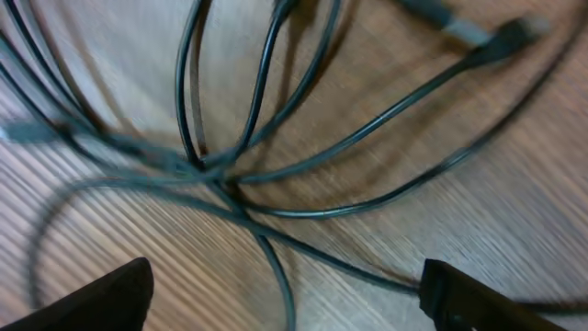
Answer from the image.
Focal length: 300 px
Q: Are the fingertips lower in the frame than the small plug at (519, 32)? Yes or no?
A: yes
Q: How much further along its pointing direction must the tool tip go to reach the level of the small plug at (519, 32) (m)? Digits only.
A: 0.039
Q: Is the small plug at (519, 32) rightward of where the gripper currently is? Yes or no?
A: yes
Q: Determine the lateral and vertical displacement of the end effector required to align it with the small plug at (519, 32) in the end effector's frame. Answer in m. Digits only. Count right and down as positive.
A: 0.078, -0.070
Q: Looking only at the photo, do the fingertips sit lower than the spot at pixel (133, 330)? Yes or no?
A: no
